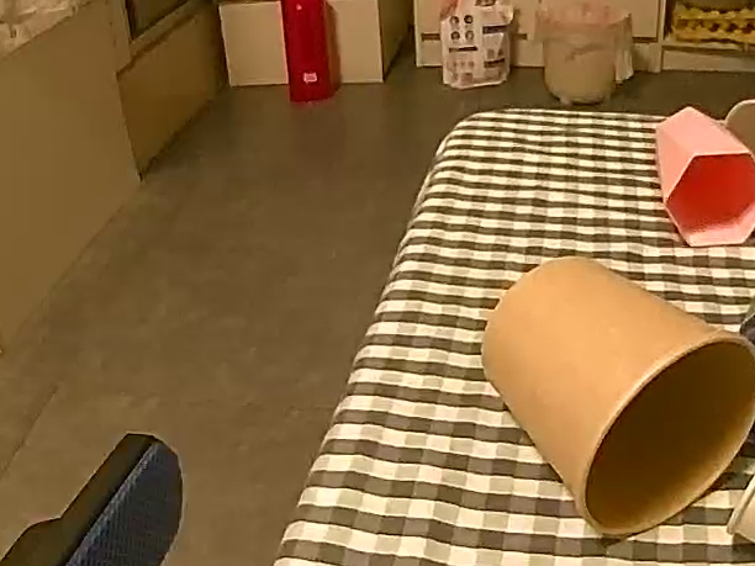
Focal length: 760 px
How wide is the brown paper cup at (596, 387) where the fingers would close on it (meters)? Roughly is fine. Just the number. 0.08
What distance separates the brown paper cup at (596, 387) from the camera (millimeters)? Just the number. 253
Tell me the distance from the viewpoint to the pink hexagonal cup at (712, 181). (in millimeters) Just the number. 457
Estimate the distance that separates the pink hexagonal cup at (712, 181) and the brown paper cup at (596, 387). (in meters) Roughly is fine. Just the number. 0.25
